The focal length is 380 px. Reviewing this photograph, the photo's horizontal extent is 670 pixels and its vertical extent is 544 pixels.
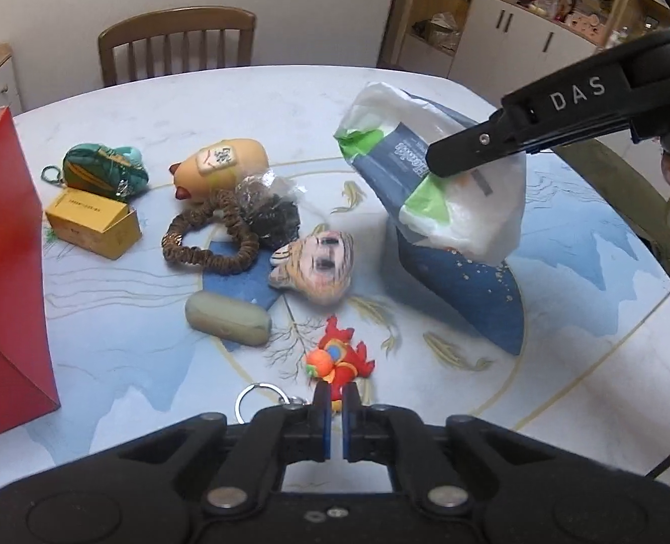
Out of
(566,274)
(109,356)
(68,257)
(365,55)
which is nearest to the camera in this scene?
(109,356)

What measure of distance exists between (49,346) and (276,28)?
122.1 centimetres

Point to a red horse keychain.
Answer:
(342, 359)

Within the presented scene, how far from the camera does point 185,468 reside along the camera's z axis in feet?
0.21

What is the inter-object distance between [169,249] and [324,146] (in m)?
0.21

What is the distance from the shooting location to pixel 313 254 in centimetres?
22.2

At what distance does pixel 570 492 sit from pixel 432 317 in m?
0.20

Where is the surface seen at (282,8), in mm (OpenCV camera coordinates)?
(-173, -875, 1004)

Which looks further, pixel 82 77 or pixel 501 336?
pixel 82 77

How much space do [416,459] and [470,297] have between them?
0.715ft

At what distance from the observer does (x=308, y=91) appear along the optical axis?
1.580 feet

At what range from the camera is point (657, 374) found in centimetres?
25.0

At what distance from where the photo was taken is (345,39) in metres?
1.19

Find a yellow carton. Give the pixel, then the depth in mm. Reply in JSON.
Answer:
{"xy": [93, 223], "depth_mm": 219}

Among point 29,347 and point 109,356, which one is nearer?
point 29,347

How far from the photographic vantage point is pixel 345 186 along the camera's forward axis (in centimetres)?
33.7

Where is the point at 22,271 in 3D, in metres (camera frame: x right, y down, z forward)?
(-0.199, -0.005, 0.177)

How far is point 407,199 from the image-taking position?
7.41 inches

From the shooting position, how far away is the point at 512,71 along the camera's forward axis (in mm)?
1931
